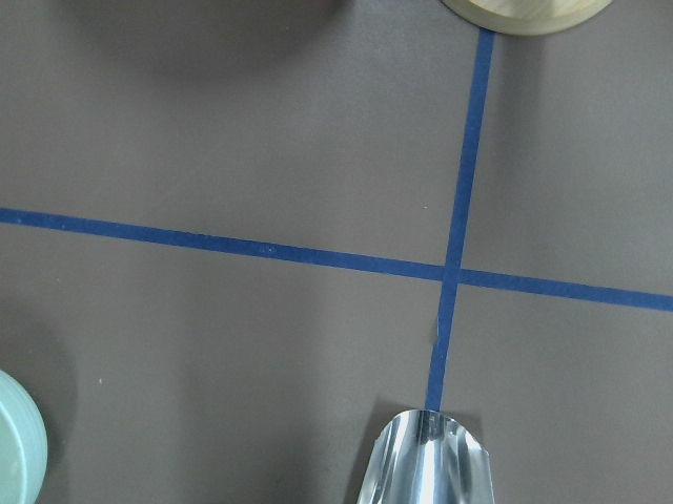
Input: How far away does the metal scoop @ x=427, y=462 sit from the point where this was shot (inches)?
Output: It's 11.7 inches away.
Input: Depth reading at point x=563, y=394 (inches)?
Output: Roughly 12.4 inches from the viewpoint.
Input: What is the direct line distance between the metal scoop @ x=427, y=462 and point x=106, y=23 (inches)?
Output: Somewhere around 13.8 inches.
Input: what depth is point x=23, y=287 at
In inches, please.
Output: Looks like 12.9 inches.
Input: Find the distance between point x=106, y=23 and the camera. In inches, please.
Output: That's 12.6 inches.
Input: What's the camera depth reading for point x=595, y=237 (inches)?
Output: 12.3 inches or so.
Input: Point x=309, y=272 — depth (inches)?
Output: 12.6 inches from the camera.
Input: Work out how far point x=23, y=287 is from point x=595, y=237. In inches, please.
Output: Roughly 14.9 inches.
